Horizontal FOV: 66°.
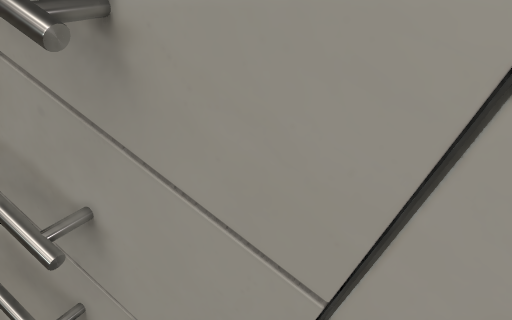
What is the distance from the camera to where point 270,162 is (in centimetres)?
16.5

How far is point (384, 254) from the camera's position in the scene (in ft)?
0.502

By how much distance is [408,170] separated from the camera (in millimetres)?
134

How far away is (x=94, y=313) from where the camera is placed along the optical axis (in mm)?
333

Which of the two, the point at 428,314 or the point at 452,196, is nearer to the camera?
the point at 452,196

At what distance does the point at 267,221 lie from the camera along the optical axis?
180 mm

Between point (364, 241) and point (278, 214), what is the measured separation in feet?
0.127

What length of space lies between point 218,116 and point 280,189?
41 millimetres

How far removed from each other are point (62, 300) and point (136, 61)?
27.7cm

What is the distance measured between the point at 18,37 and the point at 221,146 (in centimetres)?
15.1

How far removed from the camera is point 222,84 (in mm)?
163

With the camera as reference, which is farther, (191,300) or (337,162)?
(191,300)

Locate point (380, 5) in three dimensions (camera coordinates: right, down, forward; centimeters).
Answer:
(3.7, -4.6, 11.9)

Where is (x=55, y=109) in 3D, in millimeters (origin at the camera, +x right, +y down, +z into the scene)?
(-122, -31, 240)

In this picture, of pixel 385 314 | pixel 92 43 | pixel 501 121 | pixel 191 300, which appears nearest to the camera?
pixel 501 121

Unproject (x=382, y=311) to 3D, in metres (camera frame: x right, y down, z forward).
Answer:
(0.053, 0.063, 0.164)

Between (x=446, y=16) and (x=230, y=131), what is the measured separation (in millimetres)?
92

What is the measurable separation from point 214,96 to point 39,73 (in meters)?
0.132

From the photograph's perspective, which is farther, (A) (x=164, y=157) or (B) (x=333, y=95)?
(A) (x=164, y=157)

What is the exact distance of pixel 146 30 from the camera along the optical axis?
0.572 ft

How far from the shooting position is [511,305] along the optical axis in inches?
5.24

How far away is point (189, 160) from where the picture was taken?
0.192 m

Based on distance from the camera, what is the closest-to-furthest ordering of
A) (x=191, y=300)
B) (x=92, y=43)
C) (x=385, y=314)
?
(x=385, y=314), (x=92, y=43), (x=191, y=300)
